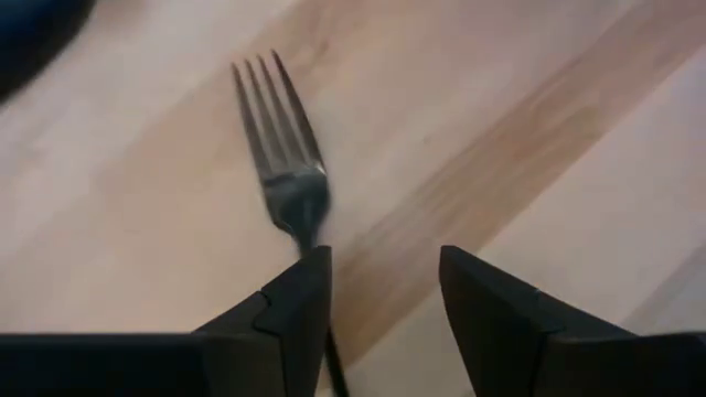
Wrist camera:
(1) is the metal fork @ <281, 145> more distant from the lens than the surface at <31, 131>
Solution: No.
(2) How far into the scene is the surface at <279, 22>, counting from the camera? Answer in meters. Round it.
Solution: ~0.17 meters.
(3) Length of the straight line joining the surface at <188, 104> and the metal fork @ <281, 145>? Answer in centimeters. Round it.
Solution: ~5 centimeters.
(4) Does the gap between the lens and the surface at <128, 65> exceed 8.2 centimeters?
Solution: Yes.
